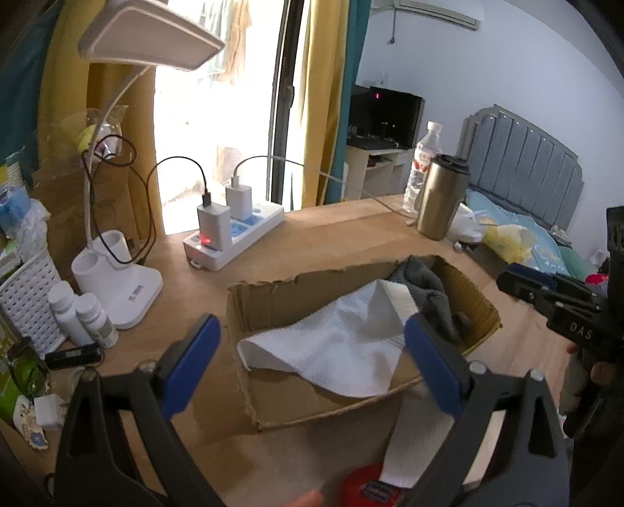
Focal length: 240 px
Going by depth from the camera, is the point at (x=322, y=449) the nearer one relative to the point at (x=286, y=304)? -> Yes
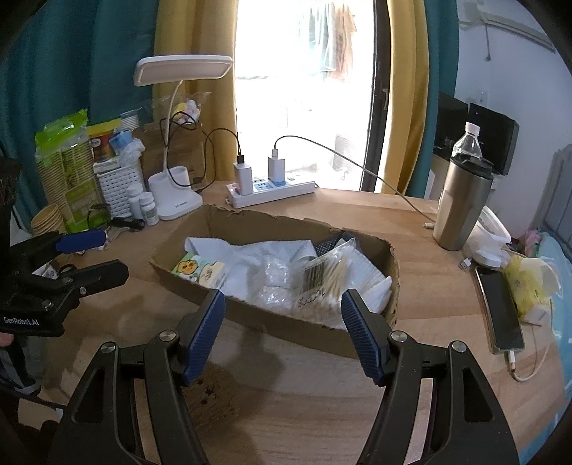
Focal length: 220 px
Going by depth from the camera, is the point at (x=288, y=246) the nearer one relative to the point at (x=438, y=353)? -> No
